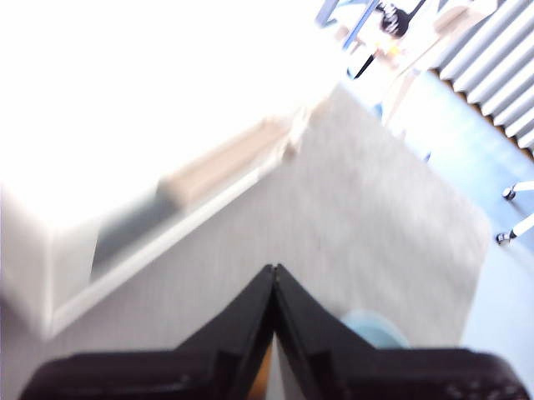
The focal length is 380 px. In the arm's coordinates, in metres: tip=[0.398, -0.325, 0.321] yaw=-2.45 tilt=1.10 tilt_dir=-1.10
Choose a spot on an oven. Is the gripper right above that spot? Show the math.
Oven: at (101, 167)
Going straight down, the gripper lands at: (196, 378)
Offset right in the image ≈ -0.078 m
Offset up in the image ≈ 0.113 m
Image right, in the arm's axes = (cos(yaw), sin(yaw)) = (cos(-2.45), sin(-2.45)) = (-0.770, -0.638)
Image up, in the arm's axes = (-sin(yaw), cos(yaw)) = (0.638, -0.770)
Move = offset right × image right + offset up × image up = -0.078 × (-0.770, -0.638) + 0.113 × (0.638, -0.770) = (0.132, -0.037) m
Target = tip + move = (0.398, -0.325) + (0.132, -0.037) = (0.530, -0.362) m
Distance to move = √(0.132² + (-0.037)²) = 0.137 m
Lined up (within 0.02 m)? 0.137 ≥ 0.02, so no
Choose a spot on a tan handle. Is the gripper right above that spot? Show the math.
Tan handle: at (221, 162)
Going straight down, the gripper lands at: (196, 378)
Offset right in the image ≈ -0.001 m
Offset up in the image ≈ 0.159 m
Image right, in the arm's axes = (cos(yaw), sin(yaw)) = (cos(-2.45), sin(-2.45)) = (-0.770, -0.638)
Image up, in the arm's axes = (-sin(yaw), cos(yaw)) = (0.638, -0.770)
Move = offset right × image right + offset up × image up = -0.001 × (-0.770, -0.638) + 0.159 × (0.638, -0.770) = (0.102, -0.122) m
Target = tip + move = (0.398, -0.325) + (0.102, -0.122) = (0.500, -0.447) m
Distance to move = √(0.102² + (-0.122)²) = 0.159 m
Lined up (within 0.02 m)? 0.159 ≥ 0.02, so no
